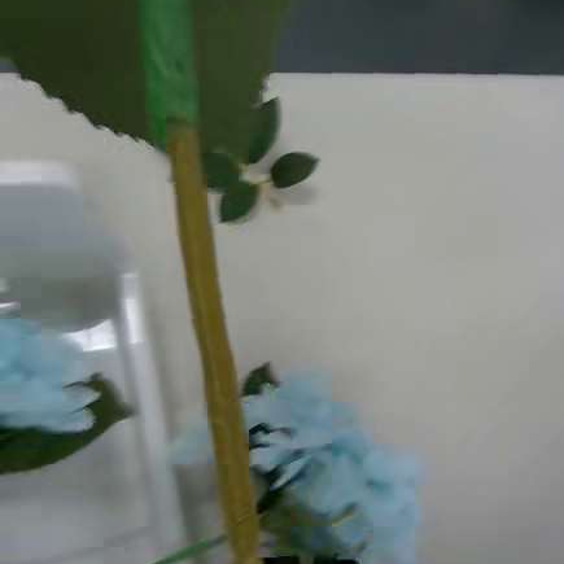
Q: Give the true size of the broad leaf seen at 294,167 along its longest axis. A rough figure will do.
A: ~4 cm
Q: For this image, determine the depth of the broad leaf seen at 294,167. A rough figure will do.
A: ~43 cm
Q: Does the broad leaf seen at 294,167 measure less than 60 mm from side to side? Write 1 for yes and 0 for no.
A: 1
